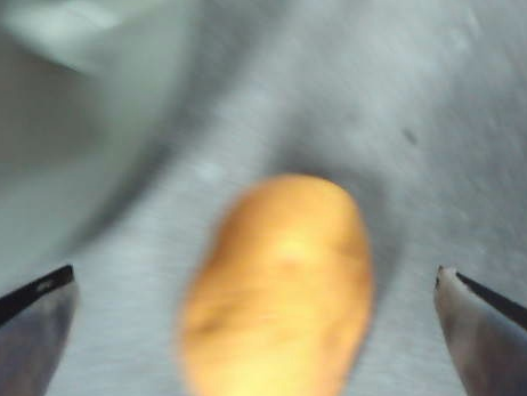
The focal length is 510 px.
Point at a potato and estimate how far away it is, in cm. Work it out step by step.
Position in the image: (276, 312)
Edges: (195, 278), (361, 340)
Apparent span = sqrt((361 - 195)^2 + (340 - 278)^2) = 177 px
Physical span: about 6.1 cm
Depth = focal length * physical span / apparent span = 510 * 6.1 / 177 = 17.6 cm
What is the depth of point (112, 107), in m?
0.175
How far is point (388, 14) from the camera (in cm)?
23.5
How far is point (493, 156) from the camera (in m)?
0.215
